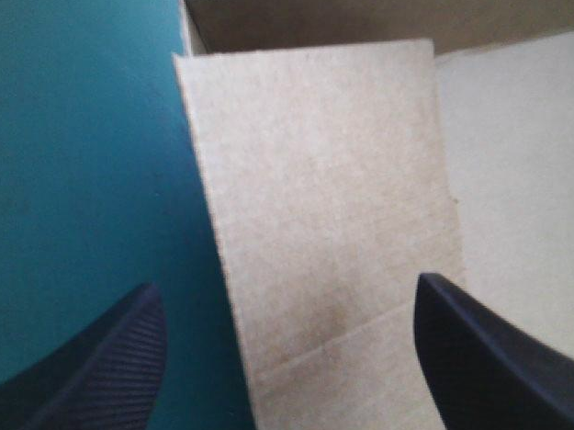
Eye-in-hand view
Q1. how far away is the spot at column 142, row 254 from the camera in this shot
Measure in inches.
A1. 9.3

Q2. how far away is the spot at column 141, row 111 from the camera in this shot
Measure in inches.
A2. 9.0

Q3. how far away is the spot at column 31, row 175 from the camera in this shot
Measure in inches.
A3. 9.1

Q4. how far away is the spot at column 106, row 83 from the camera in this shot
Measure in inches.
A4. 8.9

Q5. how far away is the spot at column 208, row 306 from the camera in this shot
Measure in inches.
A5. 9.5

